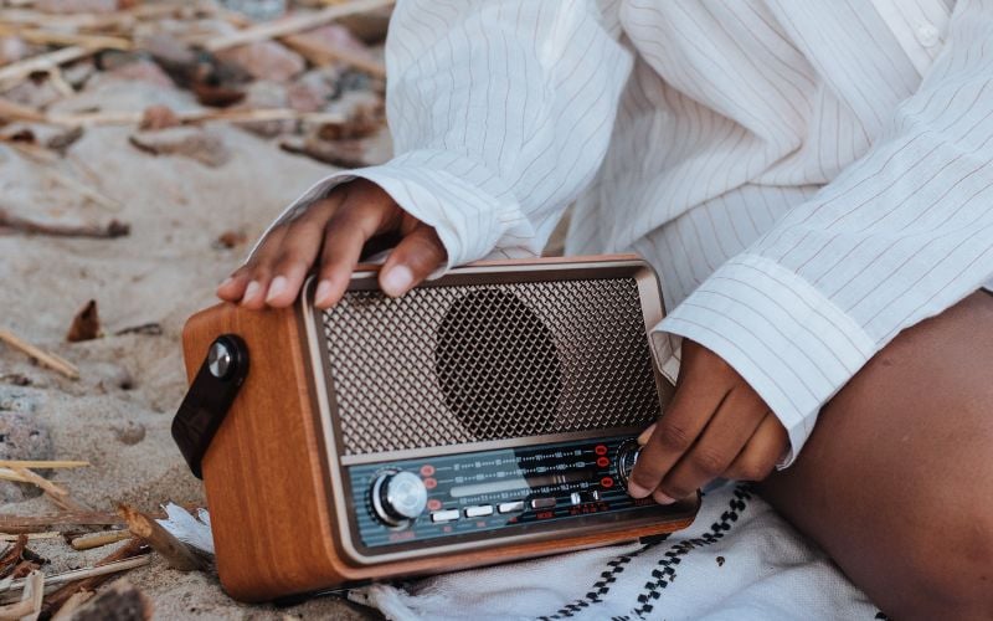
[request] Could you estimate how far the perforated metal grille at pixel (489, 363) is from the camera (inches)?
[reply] about 39.3 in
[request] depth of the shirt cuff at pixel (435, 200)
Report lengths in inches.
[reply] about 38.8 in
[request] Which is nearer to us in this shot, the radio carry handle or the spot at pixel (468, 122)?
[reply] the radio carry handle
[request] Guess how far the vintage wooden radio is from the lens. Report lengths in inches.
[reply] about 38.3 in
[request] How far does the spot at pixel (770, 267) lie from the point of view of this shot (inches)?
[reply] about 39.6 in
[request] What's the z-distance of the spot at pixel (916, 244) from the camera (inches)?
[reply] about 39.9 in
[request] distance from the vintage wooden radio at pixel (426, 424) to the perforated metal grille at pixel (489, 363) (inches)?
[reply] about 2.2 in
